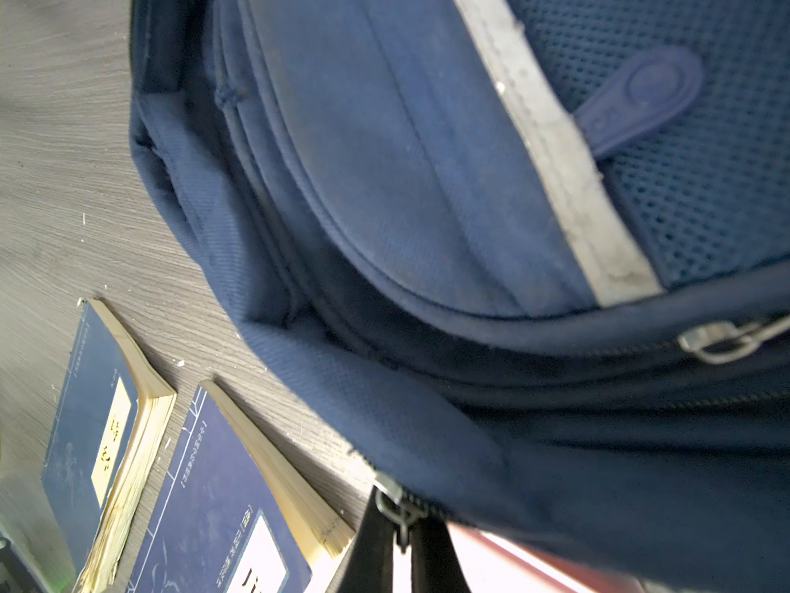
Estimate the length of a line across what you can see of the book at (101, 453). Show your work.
Actual size ~ 18.7 cm
Opposite edges: (73, 562), (132, 339)
Size in pixels = sqrt((132 - 73)**2 + (562 - 339)**2) = 231 px
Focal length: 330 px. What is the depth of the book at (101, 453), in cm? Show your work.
Depth = focal length * actual size / size in pixels = 330 * 18.7 / 231 = 26.7 cm
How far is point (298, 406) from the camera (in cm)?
19.1
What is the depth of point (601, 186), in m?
0.064
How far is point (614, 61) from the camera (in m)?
0.064
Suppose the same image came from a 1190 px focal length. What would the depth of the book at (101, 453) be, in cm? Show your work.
Depth = focal length * actual size / size in pixels = 1190 * 18.7 / 231 = 96.3 cm
